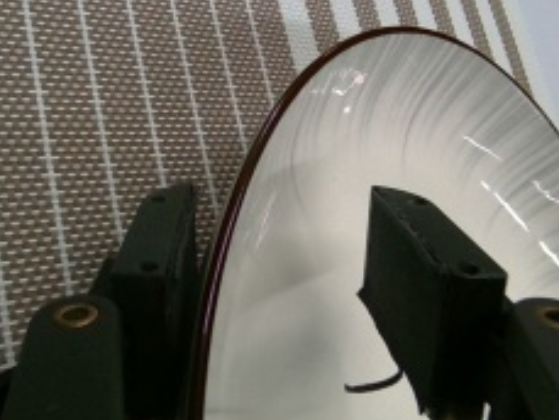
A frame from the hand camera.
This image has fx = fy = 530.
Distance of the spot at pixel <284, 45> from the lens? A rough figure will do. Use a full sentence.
The z-distance from the camera to the spot at pixel <284, 45> is 16 centimeters.
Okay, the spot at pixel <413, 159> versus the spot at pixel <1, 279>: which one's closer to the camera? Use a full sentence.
Of the spot at pixel <413, 159> and the spot at pixel <1, 279>, the lower depth value goes to the spot at pixel <1, 279>.
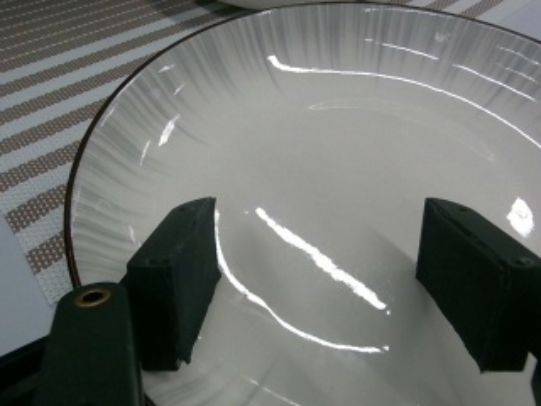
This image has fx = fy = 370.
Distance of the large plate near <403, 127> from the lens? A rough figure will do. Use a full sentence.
The z-distance from the camera to the large plate near <403, 127> is 15 centimeters.
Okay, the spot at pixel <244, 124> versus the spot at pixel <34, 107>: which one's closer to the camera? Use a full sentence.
Of the spot at pixel <244, 124> and the spot at pixel <34, 107>, the lower depth value goes to the spot at pixel <244, 124>.
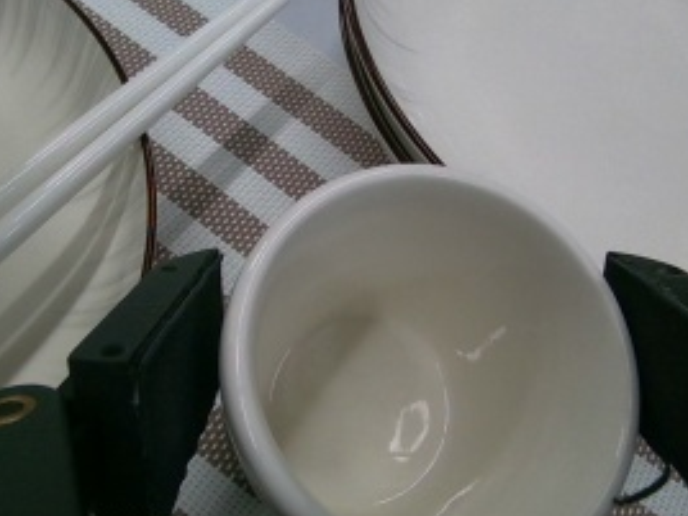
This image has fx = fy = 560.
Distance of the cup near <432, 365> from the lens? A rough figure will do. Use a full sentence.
The z-distance from the camera to the cup near <432, 365> is 11 centimeters.
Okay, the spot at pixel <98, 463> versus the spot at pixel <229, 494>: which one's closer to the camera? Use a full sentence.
Of the spot at pixel <98, 463> and the spot at pixel <229, 494>, the lower depth value goes to the spot at pixel <98, 463>.
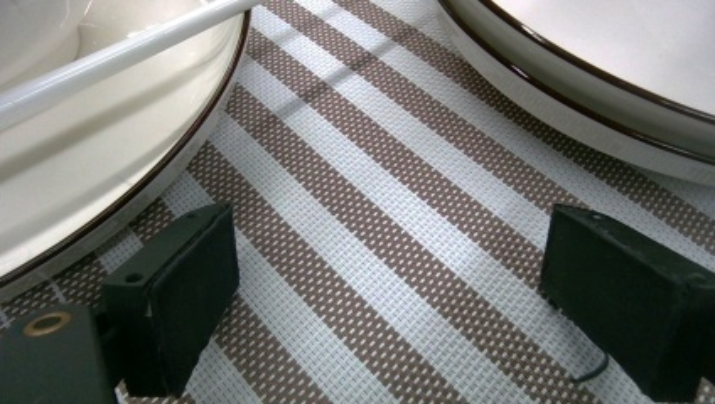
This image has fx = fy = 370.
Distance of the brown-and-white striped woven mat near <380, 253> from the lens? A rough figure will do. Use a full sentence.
The z-distance from the camera to the brown-and-white striped woven mat near <380, 253> is 10 centimeters.
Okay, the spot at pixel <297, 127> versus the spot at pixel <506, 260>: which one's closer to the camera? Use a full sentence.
Of the spot at pixel <297, 127> and the spot at pixel <506, 260>, the lower depth value goes to the spot at pixel <506, 260>.
